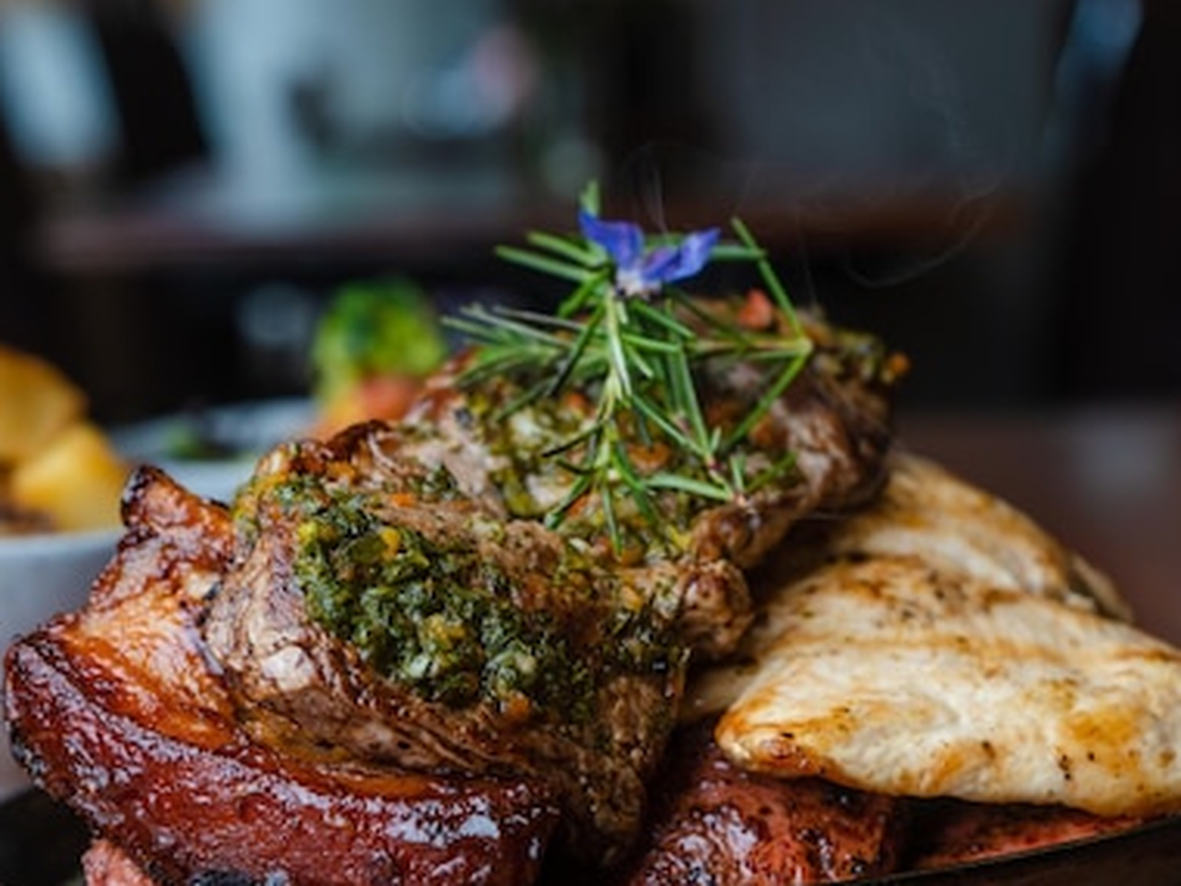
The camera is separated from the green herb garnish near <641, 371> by 64 cm.
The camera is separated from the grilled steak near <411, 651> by 57 cm.
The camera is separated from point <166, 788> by 59 cm.
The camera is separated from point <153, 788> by 59 cm.
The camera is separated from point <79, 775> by 59 cm.
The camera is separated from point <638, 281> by 65 cm.
